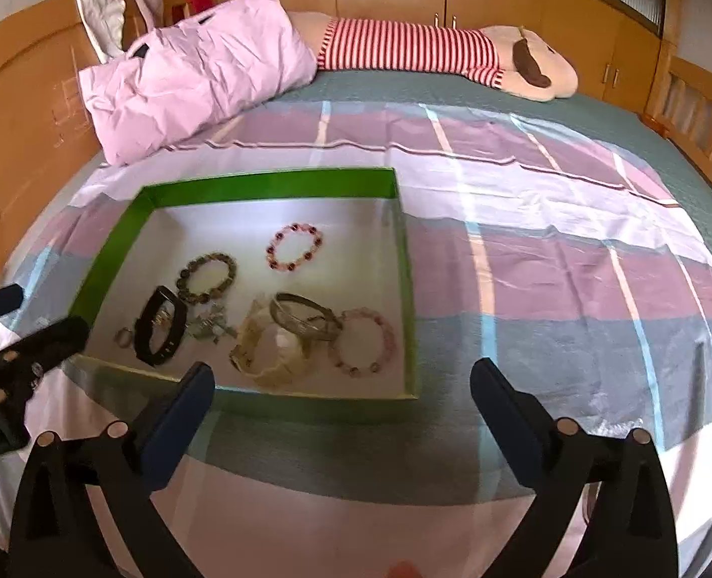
quick q: pixel (510,126) farther from cam than pixel (205,272)? (Y/N)
Y

Compute the norm of the vector from pixel (396,509) to pixel (510,126).
628 mm

Can you tell how far pixel (396,509) is from the camera?
168 mm

Is pixel (470,91) more than 370 mm from where the picture was taken? (Y/N)
Y

What's the depth to pixel (433,315)?
257 mm

distance camera pixel (429,241)
308 mm

Depth estimate for pixel (527,170), please.
399 mm

Measure the straight-line distance from pixel (470,91) to pixel (429,241).
599 mm

